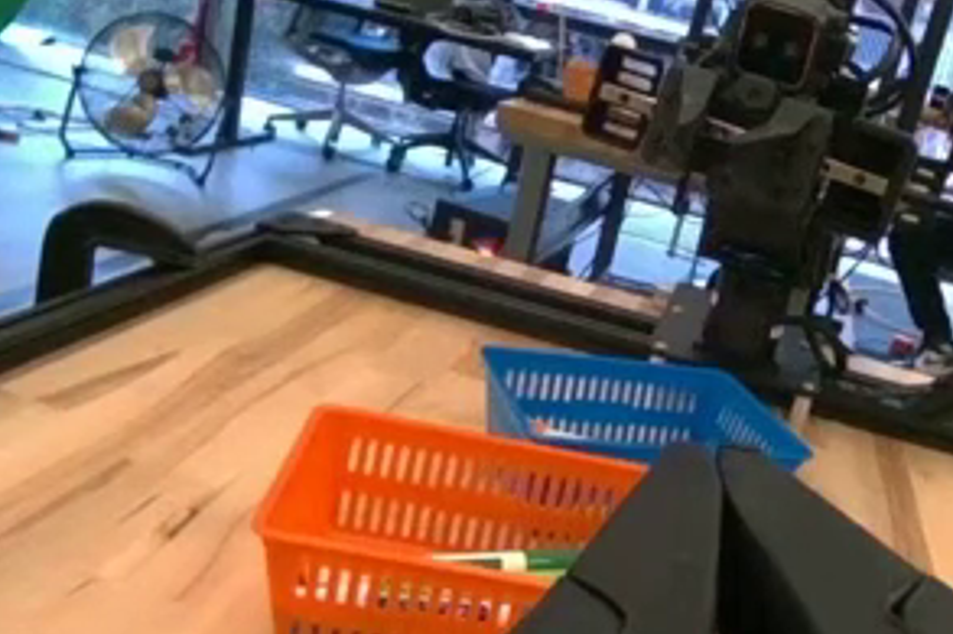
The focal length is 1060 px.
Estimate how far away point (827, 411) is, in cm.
76.1
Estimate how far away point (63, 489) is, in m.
0.45
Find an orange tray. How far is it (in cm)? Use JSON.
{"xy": [395, 492], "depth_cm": 45.9}
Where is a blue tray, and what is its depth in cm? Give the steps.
Position in the image: (603, 404)
Endpoints: (488, 394), (785, 426)
Size in pixels = sqrt((785 - 488)^2 + (426 - 394)^2) = 299 px
True size ≈ 15.9 cm
Distance = focal length * true size / size in pixels = 1060 * 15.9 / 299 = 56.4 cm
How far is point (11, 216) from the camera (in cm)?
326.2
